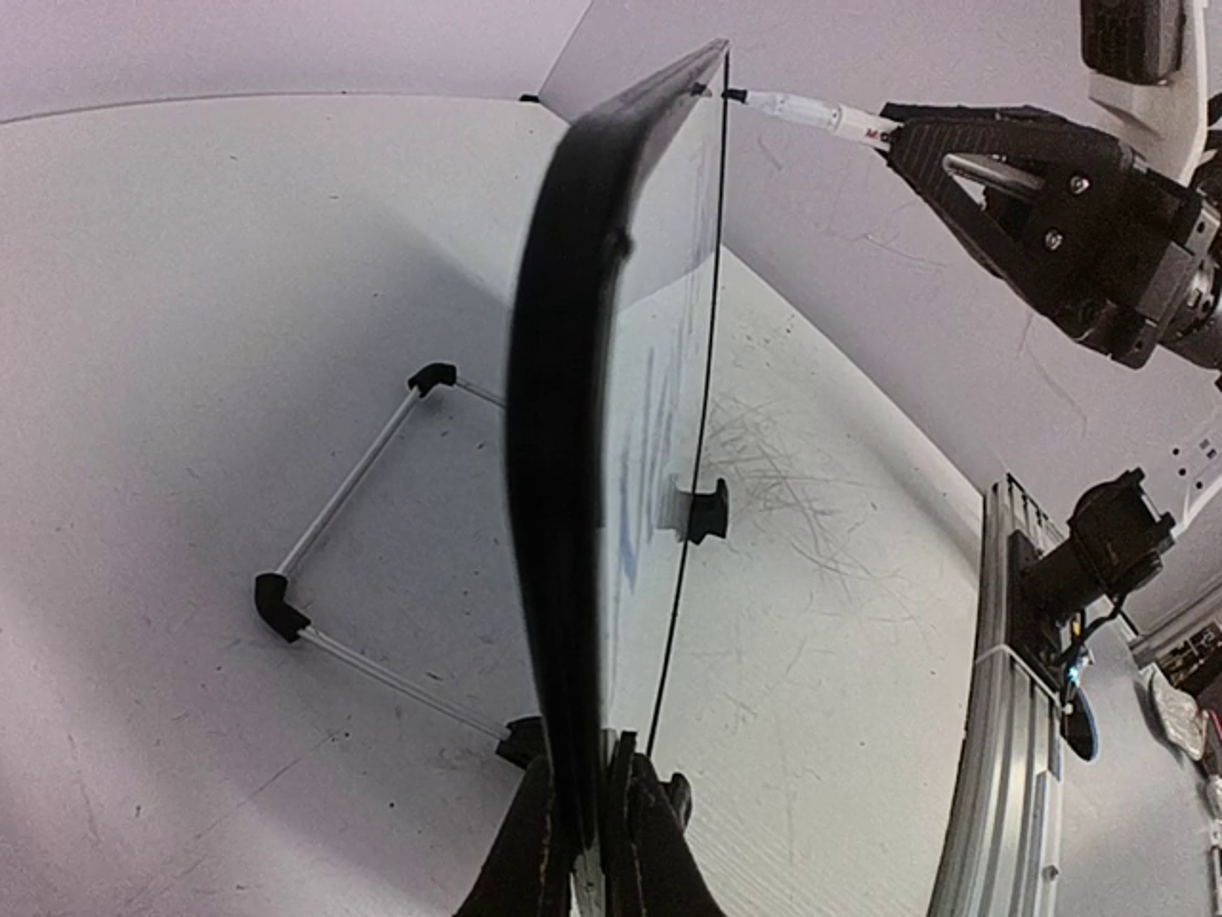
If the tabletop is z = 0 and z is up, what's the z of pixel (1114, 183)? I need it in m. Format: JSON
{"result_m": 0.257}
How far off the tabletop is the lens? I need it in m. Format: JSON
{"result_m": 0.214}
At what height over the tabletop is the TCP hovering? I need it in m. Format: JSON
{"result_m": 0.125}
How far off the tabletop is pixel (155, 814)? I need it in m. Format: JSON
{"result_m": 0.000}
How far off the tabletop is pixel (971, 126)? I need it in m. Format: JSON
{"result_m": 0.235}
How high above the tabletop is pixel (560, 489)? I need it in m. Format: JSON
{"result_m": 0.181}
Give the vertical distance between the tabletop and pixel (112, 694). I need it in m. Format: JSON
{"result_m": 0.000}
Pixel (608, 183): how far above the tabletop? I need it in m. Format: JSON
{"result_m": 0.198}
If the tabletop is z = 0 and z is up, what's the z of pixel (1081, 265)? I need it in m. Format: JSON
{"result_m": 0.228}
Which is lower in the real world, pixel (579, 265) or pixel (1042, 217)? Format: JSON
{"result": "pixel (579, 265)"}
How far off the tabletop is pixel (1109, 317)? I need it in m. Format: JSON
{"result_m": 0.222}
